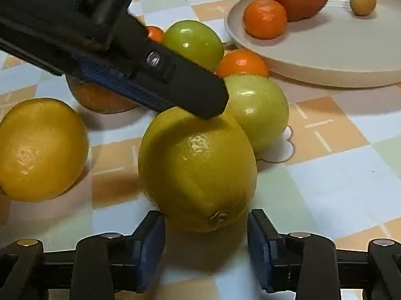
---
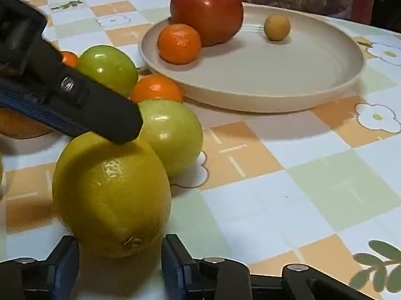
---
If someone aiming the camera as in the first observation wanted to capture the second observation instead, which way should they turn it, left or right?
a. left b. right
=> b
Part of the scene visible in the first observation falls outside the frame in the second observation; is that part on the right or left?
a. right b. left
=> b
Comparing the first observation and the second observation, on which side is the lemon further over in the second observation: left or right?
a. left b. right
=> a
